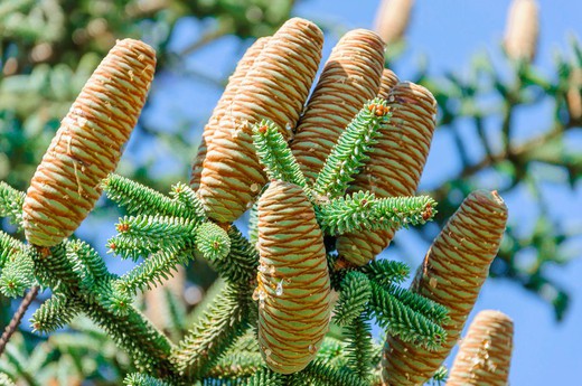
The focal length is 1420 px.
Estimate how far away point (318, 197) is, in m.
0.815
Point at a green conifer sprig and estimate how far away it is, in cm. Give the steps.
Position in the image: (373, 213)
Edge pixels: (317, 216), (433, 208)
Size in the image = √((433 - 317)² + (216 - 208)²) = 116 px
Real size ≈ 6.5 cm
Depth = focal length · real size / size in the image = 1420 · 6.5 / 116 = 79.6 cm
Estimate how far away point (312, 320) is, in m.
0.777
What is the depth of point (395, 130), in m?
0.859
